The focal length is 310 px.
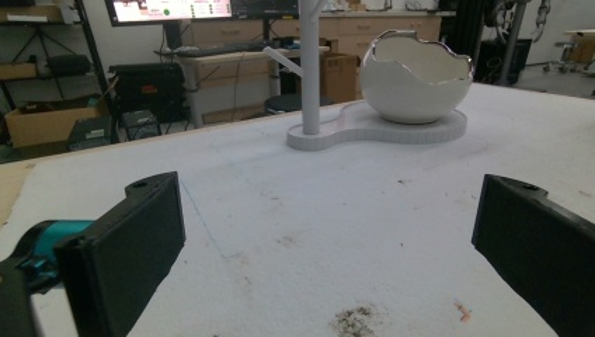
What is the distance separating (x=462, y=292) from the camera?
162mm

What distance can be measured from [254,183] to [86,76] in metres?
2.831

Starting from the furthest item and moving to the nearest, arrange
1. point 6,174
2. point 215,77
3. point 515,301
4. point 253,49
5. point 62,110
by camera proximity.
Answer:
point 62,110 > point 215,77 > point 253,49 > point 6,174 > point 515,301

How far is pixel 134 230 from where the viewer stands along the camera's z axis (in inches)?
2.60

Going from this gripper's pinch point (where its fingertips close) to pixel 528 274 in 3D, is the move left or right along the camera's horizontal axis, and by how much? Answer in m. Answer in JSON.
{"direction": "right", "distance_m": 0.048}

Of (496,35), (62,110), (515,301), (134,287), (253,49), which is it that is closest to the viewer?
(134,287)

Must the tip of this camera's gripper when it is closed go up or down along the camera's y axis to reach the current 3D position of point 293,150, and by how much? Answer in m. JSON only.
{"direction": "up", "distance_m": 0.028}

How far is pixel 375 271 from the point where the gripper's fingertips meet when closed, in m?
0.091

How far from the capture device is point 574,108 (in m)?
0.479

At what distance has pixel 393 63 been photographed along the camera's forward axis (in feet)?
1.106

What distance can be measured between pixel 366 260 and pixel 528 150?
0.880 feet

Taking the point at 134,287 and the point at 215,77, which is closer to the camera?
the point at 134,287

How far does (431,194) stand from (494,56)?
363.0cm

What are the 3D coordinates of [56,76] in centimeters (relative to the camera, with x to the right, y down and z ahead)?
(-177.5, -67.9, 222.4)

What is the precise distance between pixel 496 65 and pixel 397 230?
3696 mm

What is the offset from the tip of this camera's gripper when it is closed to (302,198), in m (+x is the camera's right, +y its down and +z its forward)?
(-0.006, 0.017, 0.139)

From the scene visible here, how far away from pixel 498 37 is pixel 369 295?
3702mm

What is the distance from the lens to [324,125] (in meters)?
0.387

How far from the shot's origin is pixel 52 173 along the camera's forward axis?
0.311 metres

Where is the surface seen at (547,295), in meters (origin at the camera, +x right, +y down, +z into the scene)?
(0.058, 0.029, 0.070)

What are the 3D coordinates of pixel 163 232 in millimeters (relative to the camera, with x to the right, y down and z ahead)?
(-35, 17, 79)

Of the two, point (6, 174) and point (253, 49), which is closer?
point (6, 174)

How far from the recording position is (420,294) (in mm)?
162

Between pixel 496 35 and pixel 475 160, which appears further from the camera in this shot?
pixel 496 35

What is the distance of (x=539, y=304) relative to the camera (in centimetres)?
7.2

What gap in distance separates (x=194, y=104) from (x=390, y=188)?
169.5 centimetres

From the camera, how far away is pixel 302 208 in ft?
0.787
